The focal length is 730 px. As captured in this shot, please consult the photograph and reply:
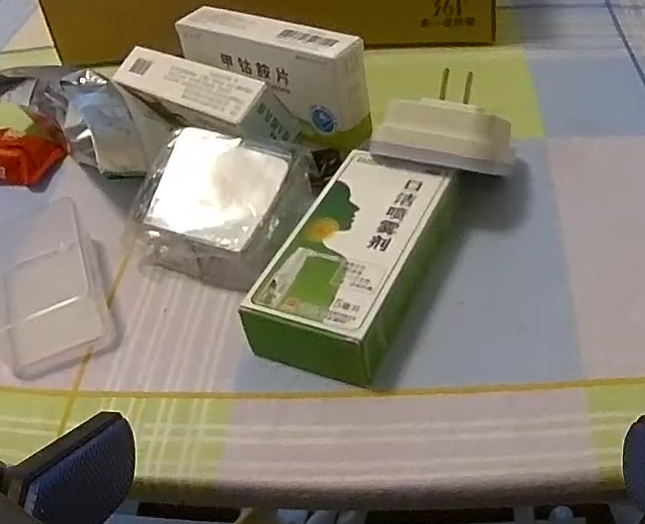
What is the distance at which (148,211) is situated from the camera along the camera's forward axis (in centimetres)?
36.2

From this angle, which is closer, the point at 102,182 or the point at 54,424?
the point at 54,424

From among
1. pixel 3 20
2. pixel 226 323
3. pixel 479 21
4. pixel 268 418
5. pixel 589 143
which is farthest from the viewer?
pixel 3 20

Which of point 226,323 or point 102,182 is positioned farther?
point 102,182

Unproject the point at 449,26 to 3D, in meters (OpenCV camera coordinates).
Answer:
(0.086, -0.161, 0.489)

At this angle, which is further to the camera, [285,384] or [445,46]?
[445,46]

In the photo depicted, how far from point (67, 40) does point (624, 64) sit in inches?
16.22

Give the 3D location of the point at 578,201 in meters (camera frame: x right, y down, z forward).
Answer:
(0.132, -0.031, 0.370)

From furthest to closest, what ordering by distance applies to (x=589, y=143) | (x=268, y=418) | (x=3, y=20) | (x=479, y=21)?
(x=3, y=20) > (x=479, y=21) > (x=589, y=143) > (x=268, y=418)

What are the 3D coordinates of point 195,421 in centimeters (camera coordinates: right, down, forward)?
(-5.4, 6.7, 30.5)

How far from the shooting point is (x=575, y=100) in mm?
436

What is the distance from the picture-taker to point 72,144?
0.42 meters

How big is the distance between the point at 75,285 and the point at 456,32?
30.3cm

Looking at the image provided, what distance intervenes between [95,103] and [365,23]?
202mm

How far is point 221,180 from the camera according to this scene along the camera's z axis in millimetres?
362

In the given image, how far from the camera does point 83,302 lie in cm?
36.5

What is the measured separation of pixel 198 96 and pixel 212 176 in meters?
0.05

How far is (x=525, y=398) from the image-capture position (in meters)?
0.29

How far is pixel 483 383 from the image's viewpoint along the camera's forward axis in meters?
0.30

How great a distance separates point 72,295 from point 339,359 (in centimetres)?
15.4

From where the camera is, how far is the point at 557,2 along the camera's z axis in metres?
0.53

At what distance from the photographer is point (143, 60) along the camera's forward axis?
1.412ft

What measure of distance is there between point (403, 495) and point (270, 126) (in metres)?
0.20
